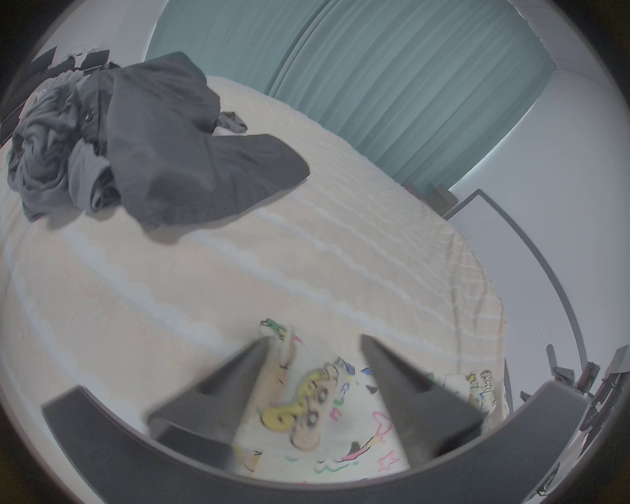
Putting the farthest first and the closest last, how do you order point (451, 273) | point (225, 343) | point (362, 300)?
point (451, 273)
point (362, 300)
point (225, 343)

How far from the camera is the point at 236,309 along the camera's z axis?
12.5 centimetres

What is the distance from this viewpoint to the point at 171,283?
0.350ft

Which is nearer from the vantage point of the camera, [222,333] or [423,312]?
[222,333]

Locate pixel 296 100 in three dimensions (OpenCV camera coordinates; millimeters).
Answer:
(-140, -1178, 1040)

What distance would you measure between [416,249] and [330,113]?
49.49 inches

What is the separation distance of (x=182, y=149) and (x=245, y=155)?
95 mm

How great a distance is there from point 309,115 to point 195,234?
56.94 inches

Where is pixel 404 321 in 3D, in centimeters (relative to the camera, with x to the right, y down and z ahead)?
(13.4, 10.3, 22.6)

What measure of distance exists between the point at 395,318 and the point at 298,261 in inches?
6.36

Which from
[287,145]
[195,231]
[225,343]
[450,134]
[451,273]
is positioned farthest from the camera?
[450,134]

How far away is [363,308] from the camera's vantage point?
198 mm

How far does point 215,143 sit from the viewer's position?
166 millimetres

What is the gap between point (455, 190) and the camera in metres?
1.201

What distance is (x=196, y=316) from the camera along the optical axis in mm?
105

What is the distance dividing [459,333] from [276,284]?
0.447 m

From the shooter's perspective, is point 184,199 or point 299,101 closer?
point 184,199

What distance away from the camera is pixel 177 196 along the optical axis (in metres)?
0.106

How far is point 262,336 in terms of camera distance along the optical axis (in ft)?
0.404

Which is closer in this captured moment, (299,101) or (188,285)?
(188,285)

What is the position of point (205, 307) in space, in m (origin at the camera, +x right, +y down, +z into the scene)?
(-0.084, 0.042, 0.113)

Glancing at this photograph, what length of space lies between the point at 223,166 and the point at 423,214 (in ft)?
3.215

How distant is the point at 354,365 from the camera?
0.147 meters
